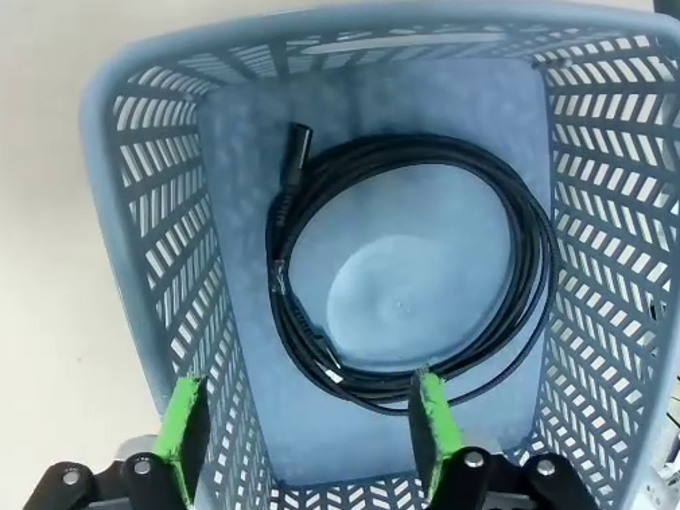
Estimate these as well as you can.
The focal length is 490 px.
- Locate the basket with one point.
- (152,264)
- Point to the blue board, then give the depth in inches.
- Not found.
